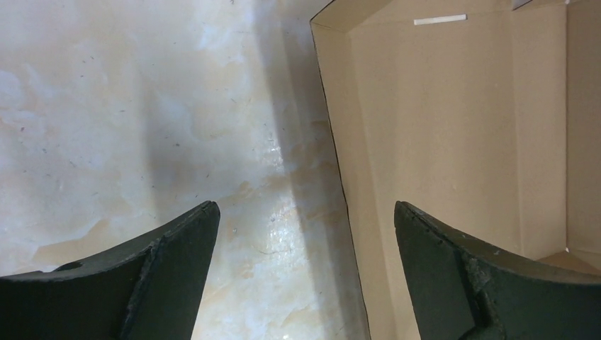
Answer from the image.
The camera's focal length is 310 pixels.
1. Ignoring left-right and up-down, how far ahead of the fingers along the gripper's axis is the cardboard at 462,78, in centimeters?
13.6
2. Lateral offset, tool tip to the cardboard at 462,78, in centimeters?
12.8 to the right
